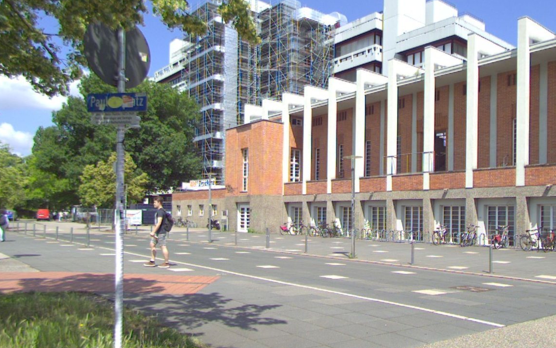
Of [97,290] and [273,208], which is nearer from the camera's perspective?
[97,290]

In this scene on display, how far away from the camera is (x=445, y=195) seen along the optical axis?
91.2 feet

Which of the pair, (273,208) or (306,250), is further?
(273,208)

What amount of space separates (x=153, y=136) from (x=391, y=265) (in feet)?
179

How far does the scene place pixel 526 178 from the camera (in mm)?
23377

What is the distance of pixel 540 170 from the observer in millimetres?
22838

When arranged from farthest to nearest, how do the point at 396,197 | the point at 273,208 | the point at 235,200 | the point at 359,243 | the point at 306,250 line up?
the point at 235,200, the point at 273,208, the point at 396,197, the point at 359,243, the point at 306,250

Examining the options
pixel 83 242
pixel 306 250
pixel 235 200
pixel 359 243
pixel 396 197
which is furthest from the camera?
pixel 235 200

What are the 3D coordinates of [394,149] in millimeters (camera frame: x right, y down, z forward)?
(8598, -1700, 34603)

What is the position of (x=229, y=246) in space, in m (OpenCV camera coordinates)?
(-2.23, 3.23, 22.11)

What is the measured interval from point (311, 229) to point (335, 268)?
21064mm

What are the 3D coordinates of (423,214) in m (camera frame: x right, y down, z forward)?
(8.90, 2.39, 28.43)

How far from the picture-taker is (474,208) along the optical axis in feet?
85.5

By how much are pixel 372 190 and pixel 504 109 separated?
375 inches

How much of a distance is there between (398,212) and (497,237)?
329 inches

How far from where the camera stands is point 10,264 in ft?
40.6

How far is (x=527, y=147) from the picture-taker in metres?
26.0

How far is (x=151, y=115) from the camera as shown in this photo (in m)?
64.2

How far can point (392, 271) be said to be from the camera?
1282 centimetres

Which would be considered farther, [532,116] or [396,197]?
[396,197]

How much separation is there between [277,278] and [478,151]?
22.0m

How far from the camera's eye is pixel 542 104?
1006 inches

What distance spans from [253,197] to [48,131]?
3957 cm
